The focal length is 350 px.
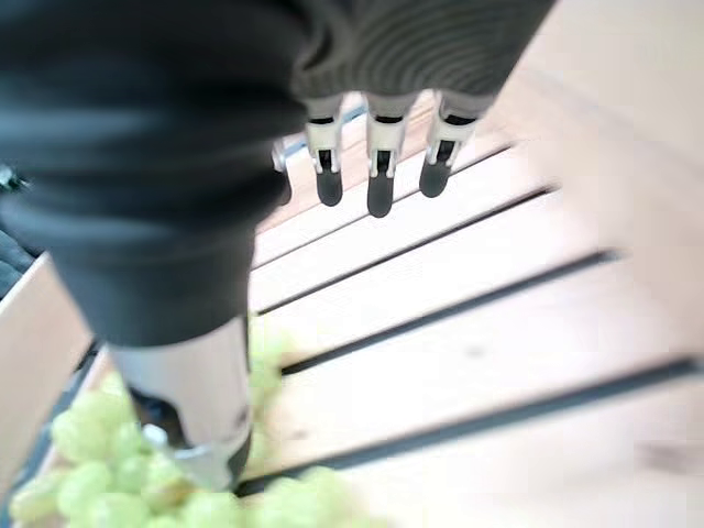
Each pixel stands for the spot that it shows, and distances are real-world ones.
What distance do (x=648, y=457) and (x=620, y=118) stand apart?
12.8 cm

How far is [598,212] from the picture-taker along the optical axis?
16.2 cm

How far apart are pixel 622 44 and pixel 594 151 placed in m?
0.04

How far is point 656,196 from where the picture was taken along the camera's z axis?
0.13m

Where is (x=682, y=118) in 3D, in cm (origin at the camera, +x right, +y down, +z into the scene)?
(12.1, -5.7, 11.9)

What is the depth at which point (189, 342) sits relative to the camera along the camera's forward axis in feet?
0.21

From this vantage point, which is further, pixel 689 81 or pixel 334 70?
pixel 689 81

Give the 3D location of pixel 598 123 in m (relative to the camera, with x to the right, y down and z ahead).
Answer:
(0.115, -0.069, 0.152)

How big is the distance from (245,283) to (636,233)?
6.38 inches

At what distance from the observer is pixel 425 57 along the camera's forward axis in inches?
2.64

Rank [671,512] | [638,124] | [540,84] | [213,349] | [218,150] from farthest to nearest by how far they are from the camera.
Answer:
[540,84] > [638,124] > [671,512] > [213,349] > [218,150]

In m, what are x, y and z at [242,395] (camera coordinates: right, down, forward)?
(-0.022, 0.027, 0.081)

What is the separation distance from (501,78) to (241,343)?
0.268 ft

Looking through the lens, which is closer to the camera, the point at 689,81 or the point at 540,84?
the point at 689,81

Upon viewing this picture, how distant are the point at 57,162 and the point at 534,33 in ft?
0.27

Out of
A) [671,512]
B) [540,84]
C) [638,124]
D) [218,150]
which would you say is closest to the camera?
[218,150]

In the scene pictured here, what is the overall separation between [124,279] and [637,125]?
0.18 metres

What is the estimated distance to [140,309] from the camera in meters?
0.06

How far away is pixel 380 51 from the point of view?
0.06 m

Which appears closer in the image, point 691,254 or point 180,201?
point 180,201

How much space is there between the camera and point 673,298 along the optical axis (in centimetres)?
13.2

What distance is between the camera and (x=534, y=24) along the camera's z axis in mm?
63

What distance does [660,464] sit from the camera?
10.6 centimetres
